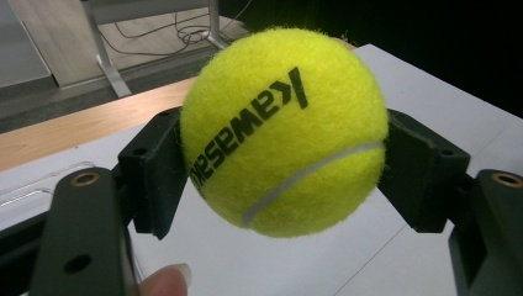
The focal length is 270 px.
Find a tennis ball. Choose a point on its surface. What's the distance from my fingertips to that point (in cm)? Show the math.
Where the fingertips would meet: pixel (273, 136), depth ≈ 10.8 cm
Tennis ball: pixel (284, 128), depth ≈ 7.3 cm
Forward = object depth − fingertip depth = 7.3 − 10.8 = -3.5 cm
Right of the fingertips ≈ 0.2 cm
Down from the fingertips ≈ -0.1 cm
Total distance = √(forward² + right² + down²) = √((-3.5)² + 0.2² + (-0.1)²) = 3.5 cm
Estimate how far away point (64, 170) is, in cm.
29.3
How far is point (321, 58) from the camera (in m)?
0.08
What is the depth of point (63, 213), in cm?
6.1
